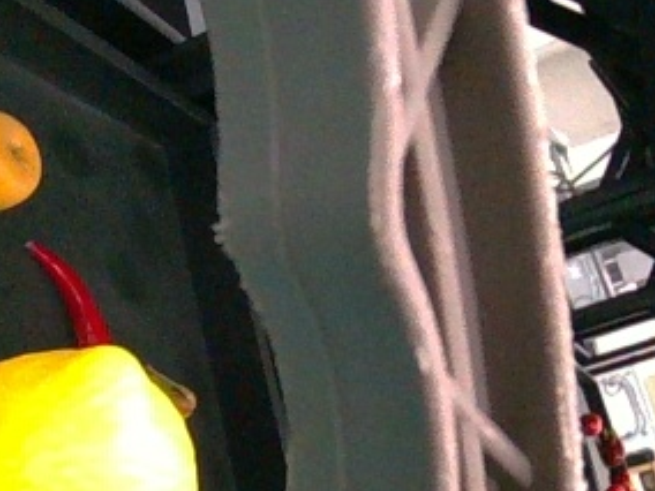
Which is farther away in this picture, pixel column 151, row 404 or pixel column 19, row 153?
pixel column 19, row 153
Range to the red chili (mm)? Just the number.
805
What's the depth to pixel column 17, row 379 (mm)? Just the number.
162
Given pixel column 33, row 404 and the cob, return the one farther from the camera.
not in view
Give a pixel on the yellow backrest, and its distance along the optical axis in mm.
not in frame
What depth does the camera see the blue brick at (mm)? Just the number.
not in view
